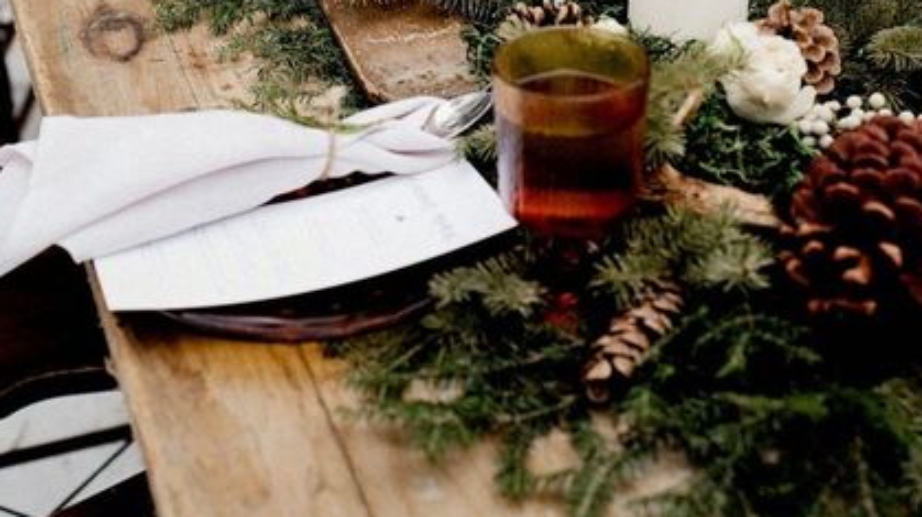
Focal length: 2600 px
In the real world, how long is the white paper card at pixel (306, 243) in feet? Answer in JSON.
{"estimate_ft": 0.7}
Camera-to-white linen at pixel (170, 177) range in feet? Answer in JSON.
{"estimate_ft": 4.5}
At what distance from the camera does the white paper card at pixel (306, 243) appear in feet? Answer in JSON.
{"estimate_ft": 4.4}
